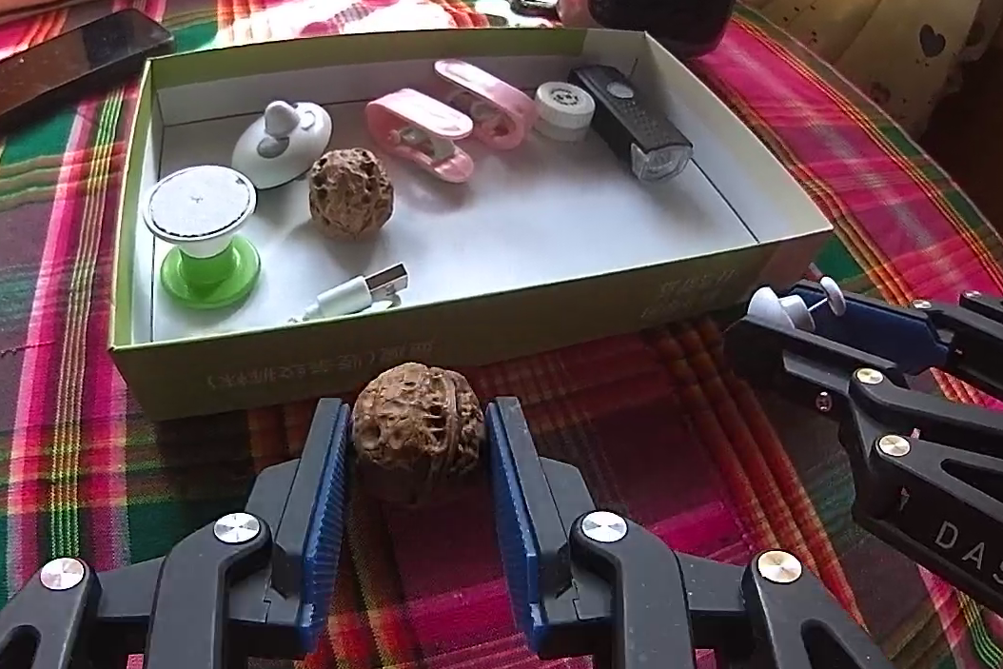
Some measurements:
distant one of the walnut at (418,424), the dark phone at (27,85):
The dark phone
